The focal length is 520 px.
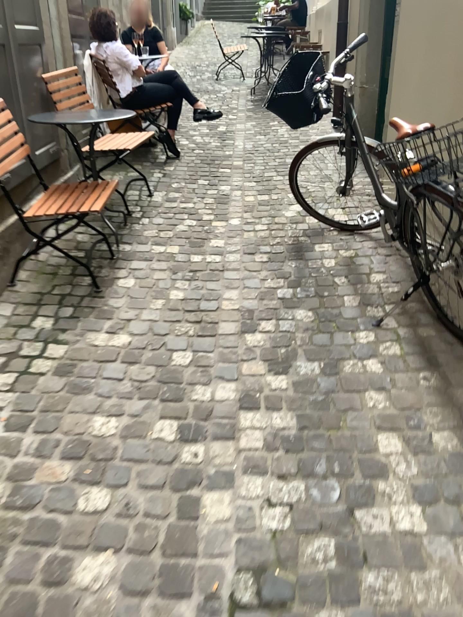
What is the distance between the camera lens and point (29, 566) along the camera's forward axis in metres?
1.45

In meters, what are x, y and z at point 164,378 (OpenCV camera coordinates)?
(-0.28, 0.32, 2.15)

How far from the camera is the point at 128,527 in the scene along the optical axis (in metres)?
1.56

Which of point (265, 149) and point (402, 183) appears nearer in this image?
point (402, 183)

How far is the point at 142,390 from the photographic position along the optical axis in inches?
82.0

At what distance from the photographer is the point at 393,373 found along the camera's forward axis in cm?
213

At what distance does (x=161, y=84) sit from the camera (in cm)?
457

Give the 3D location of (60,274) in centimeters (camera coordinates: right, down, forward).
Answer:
(-93, -15, 284)

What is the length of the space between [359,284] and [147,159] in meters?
2.67

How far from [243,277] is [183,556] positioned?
5.41ft

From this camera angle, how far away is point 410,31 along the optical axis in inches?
123

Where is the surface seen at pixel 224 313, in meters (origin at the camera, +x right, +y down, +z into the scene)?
(-0.03, 0.06, 2.57)

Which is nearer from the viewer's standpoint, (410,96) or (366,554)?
(366,554)

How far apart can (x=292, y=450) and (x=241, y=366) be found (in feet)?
1.65

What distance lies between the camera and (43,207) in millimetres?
2609

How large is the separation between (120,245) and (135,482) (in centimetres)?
179

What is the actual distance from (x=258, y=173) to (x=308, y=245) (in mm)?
1449

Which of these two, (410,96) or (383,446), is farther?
(410,96)

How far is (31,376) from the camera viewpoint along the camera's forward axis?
6.97 feet

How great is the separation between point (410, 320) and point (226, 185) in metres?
2.17

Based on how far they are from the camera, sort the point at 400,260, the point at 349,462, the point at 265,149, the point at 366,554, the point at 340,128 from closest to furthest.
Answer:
the point at 366,554 < the point at 349,462 < the point at 340,128 < the point at 400,260 < the point at 265,149

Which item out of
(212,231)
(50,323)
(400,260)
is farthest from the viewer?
(212,231)

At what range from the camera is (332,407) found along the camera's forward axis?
78.3 inches
